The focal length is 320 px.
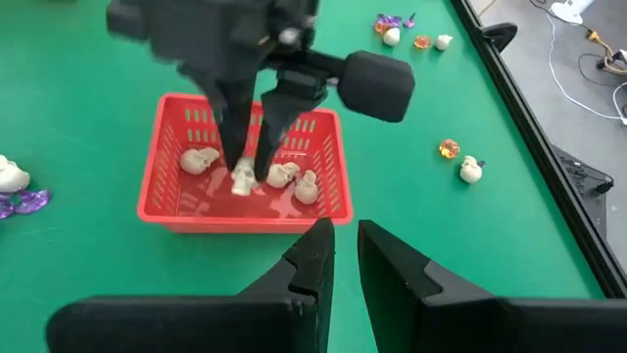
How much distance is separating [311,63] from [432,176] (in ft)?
0.750

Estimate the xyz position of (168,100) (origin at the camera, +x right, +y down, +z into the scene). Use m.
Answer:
(-0.121, -0.063, 0.257)

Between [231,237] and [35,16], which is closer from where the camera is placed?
[231,237]

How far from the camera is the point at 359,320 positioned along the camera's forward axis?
0.261m

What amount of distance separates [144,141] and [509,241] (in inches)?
15.47

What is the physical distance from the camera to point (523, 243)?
353 millimetres

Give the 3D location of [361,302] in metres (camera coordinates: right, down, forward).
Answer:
(0.037, 0.106, 0.270)

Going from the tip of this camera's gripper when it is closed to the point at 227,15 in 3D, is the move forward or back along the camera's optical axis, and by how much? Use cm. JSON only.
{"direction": "forward", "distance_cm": 3.2}

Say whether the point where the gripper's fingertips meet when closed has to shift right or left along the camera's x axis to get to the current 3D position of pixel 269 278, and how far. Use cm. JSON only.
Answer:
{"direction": "left", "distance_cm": 2.0}

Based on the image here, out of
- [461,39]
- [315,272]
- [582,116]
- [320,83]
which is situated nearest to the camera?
[315,272]

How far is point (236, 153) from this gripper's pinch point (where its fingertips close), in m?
0.155

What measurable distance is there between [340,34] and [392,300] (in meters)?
0.450

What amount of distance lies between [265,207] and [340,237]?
7.6 centimetres

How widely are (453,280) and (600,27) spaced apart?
13.079 ft

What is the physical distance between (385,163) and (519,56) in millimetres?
2545

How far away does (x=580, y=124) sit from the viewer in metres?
2.044

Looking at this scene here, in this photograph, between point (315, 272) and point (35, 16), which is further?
point (35, 16)

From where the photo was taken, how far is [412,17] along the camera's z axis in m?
0.520

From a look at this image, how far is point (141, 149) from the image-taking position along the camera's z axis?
0.290m

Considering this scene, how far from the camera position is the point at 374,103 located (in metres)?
0.184

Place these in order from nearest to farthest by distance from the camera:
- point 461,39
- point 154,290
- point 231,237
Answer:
point 154,290 < point 231,237 < point 461,39

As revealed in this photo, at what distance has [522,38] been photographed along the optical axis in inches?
96.55

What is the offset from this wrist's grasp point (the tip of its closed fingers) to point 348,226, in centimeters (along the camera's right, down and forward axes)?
(1.9, 2.9, 19.7)

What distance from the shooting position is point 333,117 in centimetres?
29.1

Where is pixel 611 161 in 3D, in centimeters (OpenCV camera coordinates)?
(179.2, -10.2, 191.3)

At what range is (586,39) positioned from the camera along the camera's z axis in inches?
107.68

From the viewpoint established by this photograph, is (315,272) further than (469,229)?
No
